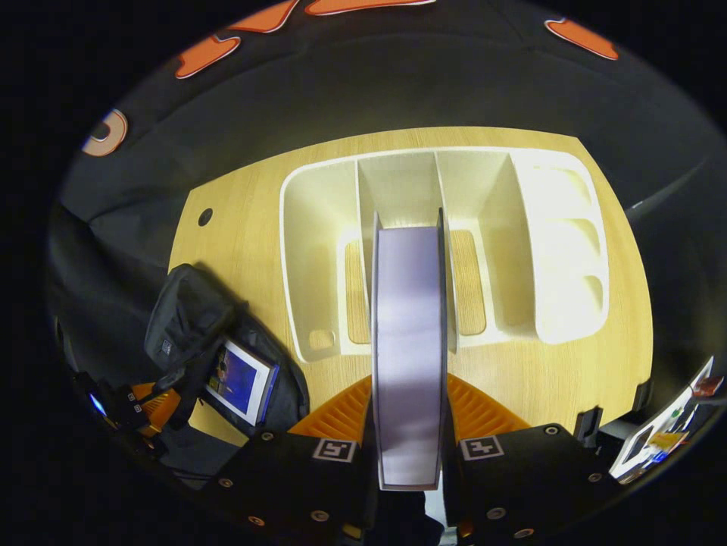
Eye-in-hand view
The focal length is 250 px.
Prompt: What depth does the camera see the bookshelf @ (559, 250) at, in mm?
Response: 185 mm

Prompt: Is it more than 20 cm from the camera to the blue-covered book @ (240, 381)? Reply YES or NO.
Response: YES

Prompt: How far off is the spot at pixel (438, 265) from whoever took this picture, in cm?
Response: 10.7 cm

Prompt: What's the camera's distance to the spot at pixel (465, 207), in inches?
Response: 12.5 in

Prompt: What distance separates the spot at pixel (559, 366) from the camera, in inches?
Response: 10.5 in

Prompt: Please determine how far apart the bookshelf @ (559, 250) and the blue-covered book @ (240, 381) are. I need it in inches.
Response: 20.2 in

